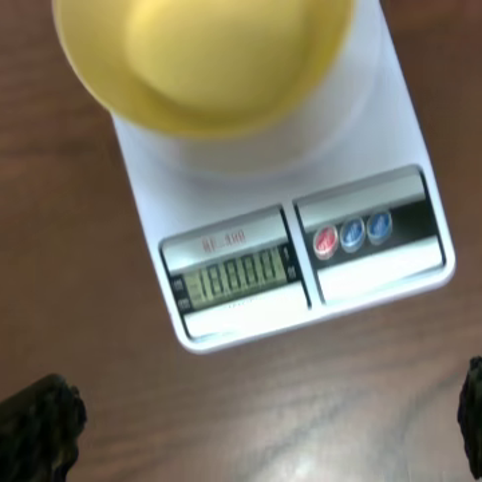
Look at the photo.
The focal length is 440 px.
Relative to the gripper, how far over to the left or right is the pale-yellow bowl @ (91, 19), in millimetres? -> Left: 75 mm
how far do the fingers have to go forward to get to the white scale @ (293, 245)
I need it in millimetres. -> 131 mm
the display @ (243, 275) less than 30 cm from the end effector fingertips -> Yes
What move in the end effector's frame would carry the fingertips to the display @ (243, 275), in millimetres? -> Left: 13 mm, down: 44 mm, forward: 127 mm
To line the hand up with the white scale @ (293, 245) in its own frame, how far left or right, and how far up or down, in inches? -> Right: 0.5 in, down: 1.1 in
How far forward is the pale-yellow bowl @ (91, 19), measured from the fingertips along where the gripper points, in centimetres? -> 13.7 cm
